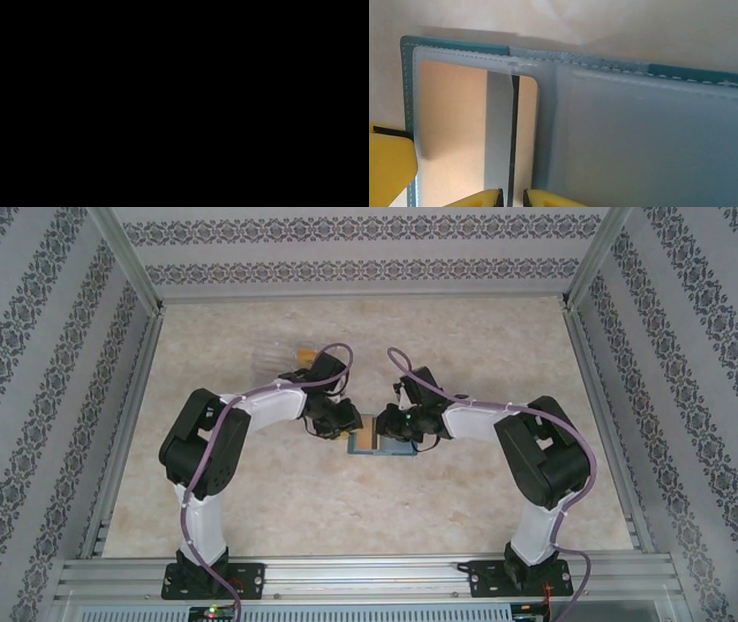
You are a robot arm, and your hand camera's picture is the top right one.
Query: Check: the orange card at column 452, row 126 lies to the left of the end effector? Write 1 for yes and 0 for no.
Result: 1
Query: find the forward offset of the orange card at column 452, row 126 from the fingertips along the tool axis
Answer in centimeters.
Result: 2.4
